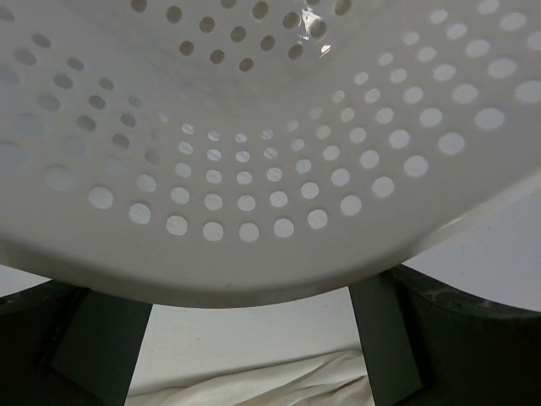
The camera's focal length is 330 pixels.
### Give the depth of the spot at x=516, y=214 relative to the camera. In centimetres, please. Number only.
23.4

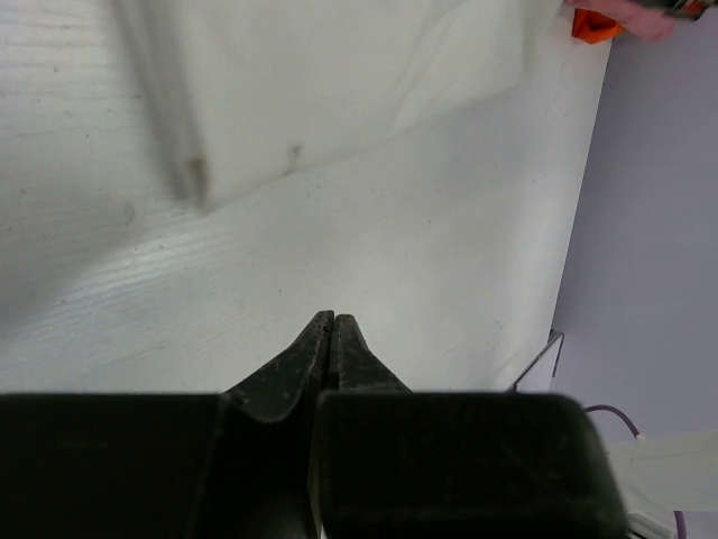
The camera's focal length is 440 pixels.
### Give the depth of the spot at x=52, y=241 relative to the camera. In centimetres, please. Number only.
14.5

